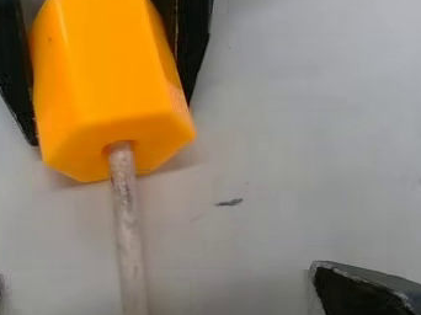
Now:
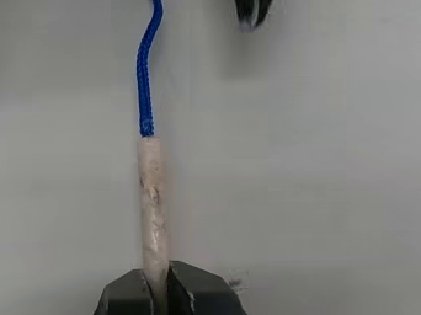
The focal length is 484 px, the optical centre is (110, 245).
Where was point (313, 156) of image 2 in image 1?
[295, 74]
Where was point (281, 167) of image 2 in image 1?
[267, 87]
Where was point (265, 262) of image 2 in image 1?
[263, 174]
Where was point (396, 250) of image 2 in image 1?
[387, 150]
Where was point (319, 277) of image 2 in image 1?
[317, 182]
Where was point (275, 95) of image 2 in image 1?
[252, 22]
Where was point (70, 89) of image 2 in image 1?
hidden
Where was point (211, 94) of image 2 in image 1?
hidden
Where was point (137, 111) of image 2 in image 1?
hidden
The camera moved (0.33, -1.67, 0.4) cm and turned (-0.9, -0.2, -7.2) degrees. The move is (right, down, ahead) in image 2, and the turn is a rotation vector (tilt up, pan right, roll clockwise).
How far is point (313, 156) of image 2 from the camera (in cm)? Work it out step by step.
Match in image 1: (295, 74)
Lens distortion: small
Corrected for the turn = (295, 74) rotated by (0.9, 0.2, 7.2) degrees = (319, 90)
Disparity in y = 90 - 156 = -66 px
Pixels from centre = 90 - 245 = -155 px
Depth = (focal length × move down - pixels from centre × move ahead) / disparity = (484 × (-1.67) - (-155) × 0.4) / (-66) = (-808.28 - (-62)) / (-66) = -746.28 / (-66) = 11.3 cm
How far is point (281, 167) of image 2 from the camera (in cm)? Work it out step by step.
Match in image 1: (267, 87)
Lens distortion: small
Corrected for the turn = (267, 87) rotated by (0.9, 0.2, 7.2) degrees = (289, 100)
Disparity in y = 100 - 167 = -67 px
Pixels from centre = 100 - 245 = -145 px
Depth = (focal length × move down - pixels from centre × move ahead) / disparity = (484 × (-1.67) - (-145) × 0.4) / (-67) = (-808.28 - (-58)) / (-67) = -750.28 / (-67) = 11.2 cm
